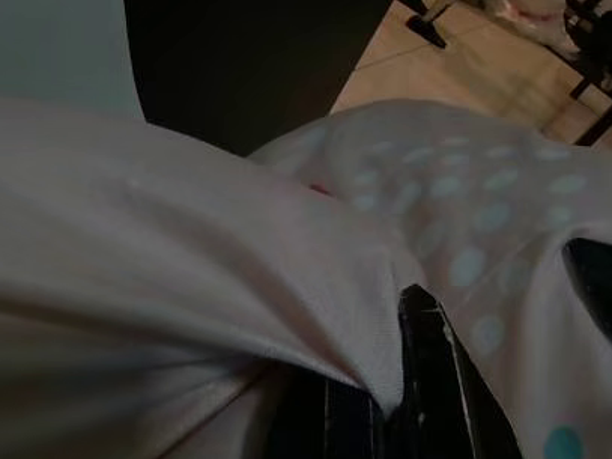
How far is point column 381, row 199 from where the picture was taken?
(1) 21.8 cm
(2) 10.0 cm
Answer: 1
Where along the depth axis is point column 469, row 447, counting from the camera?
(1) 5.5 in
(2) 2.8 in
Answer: 2
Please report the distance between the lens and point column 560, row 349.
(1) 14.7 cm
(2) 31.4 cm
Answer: 1
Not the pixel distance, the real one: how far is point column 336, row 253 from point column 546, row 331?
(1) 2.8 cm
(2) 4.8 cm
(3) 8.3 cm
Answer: 3
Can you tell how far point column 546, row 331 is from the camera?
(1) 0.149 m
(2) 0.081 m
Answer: 1
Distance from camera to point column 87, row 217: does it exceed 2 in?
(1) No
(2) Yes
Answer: 2
